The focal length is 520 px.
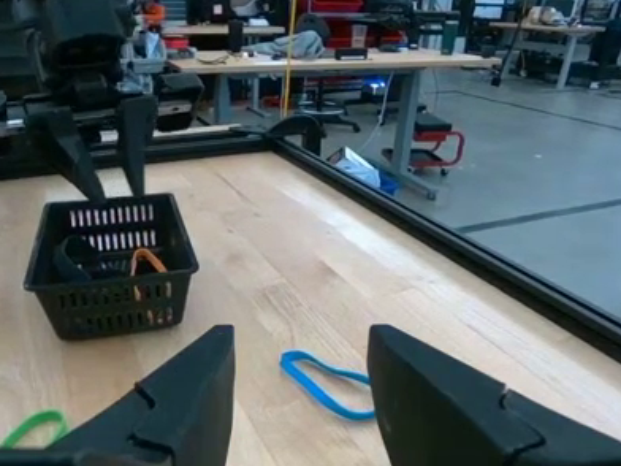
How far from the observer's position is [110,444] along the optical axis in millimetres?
55

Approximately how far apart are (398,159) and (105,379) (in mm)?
3047

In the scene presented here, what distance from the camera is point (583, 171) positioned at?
3718mm

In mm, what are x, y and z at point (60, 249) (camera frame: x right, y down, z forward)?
(-195, 13, 382)

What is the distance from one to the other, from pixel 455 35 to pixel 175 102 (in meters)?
3.005

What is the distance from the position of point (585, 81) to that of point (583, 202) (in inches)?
132.25

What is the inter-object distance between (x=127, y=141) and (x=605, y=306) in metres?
2.190

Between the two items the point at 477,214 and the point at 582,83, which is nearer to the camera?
the point at 477,214

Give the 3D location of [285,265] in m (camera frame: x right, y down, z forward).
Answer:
(-0.024, 0.030, 0.471)

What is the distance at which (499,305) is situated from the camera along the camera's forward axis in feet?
1.428

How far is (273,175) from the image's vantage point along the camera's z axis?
702 mm

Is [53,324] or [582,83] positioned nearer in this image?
[53,324]

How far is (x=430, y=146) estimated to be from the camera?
11.840ft

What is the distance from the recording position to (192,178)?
67.0cm

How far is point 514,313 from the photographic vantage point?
0.426 m

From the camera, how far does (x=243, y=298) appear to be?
413 millimetres

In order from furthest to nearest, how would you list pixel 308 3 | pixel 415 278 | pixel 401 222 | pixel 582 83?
pixel 582 83, pixel 308 3, pixel 401 222, pixel 415 278

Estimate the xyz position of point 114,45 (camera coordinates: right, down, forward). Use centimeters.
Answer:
(-13.5, -13.0, 34.6)

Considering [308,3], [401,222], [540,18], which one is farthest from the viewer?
[540,18]

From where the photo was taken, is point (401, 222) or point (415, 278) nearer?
point (415, 278)

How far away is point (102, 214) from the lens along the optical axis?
43.9 cm

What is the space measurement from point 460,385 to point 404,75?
319.0 centimetres

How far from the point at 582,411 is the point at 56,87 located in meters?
0.409
